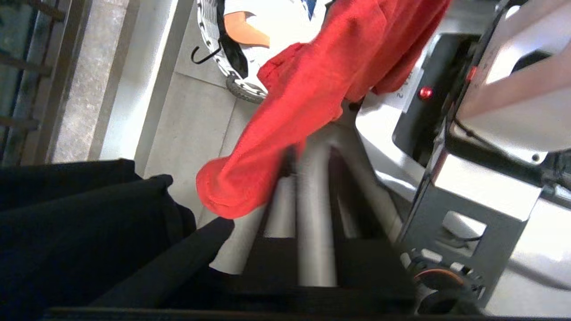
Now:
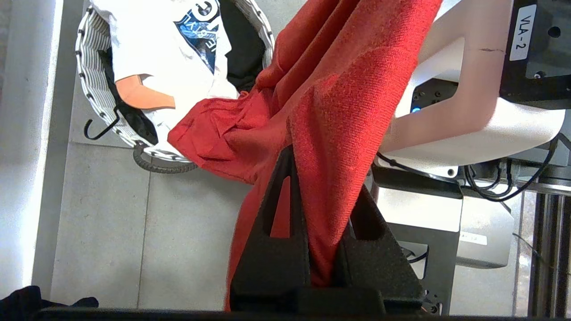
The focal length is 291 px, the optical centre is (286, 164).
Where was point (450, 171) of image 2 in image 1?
[536, 156]
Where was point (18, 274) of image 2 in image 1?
hidden
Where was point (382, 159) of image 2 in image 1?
[461, 128]
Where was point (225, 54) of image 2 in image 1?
[325, 4]
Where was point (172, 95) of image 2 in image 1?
[269, 35]
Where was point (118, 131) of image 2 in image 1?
[218, 60]
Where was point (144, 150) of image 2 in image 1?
[235, 80]
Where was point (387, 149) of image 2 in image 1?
[467, 114]
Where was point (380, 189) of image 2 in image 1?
[448, 156]
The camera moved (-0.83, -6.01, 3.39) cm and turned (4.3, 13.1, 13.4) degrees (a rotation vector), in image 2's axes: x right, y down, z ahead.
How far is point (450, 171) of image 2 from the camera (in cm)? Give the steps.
Match in image 1: (536, 156)
Lens distortion: small
Without the rotation = (536, 156) rotated by (-4.3, -13.1, -13.4) degrees = (433, 135)
Disparity in y = 135 − 171 = -36 px
Pixels from centre = 135 − 164 = -29 px
Depth = (focal length × move down − pixels from centre × move ahead) / disparity = (291 × (-6.01) − (-29) × 3.39) / (-36) = (-1748.91 − (-98.31)) / (-36) = -1650.6 / (-36) = 45.8 cm
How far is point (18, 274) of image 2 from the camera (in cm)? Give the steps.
Match in image 1: hidden, so can't triangulate
Estimated depth ≈ 73.9 cm
